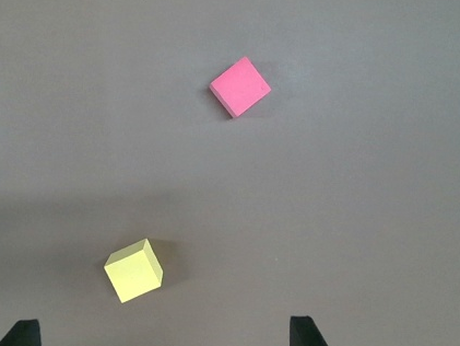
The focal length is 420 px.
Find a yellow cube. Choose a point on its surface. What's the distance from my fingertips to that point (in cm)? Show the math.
Where the fingertips would meet: at (166, 325), depth ≈ 16.4 cm
Yellow cube: at (133, 270), depth ≈ 59.8 cm
Ahead = object depth − fingertip depth = 59.8 − 16.4 = 43.4 cm
Right of the fingertips ≈ -7.4 cm
Down from the fingertips ≈ 8.1 cm
Straight-line distance = √(ahead² + right² + down²) = √(43.4² + (-7.4)² + 8.1²) = 44.8 cm
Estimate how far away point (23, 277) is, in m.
0.660
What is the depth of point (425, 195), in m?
0.642
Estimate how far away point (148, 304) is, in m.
0.664
